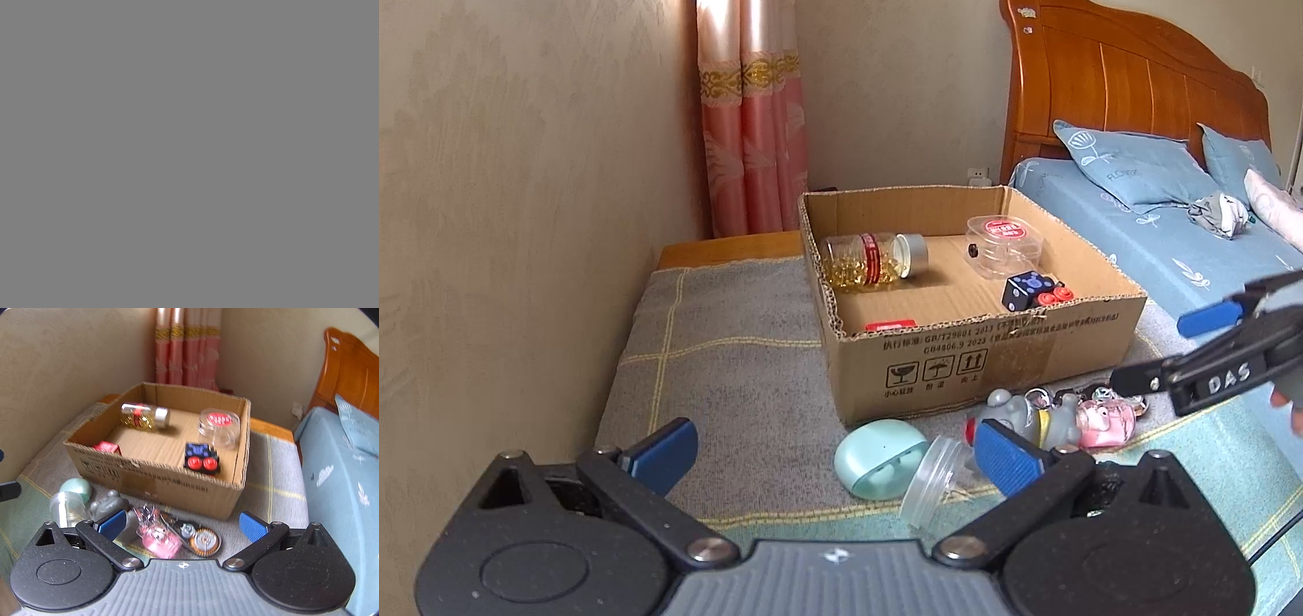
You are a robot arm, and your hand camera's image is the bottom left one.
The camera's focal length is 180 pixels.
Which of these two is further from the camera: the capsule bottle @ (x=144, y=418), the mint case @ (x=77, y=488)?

That would be the capsule bottle.

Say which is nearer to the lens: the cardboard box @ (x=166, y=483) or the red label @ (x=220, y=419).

I'd say the cardboard box.

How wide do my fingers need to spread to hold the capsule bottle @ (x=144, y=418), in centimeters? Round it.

I'd estimate 5 centimeters.

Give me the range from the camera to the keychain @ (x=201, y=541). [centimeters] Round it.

Depth: 20 centimeters.

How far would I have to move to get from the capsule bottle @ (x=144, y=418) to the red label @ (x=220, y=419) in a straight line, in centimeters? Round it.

Approximately 14 centimeters.

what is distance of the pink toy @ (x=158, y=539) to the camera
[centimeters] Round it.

I'd say 19 centimeters.

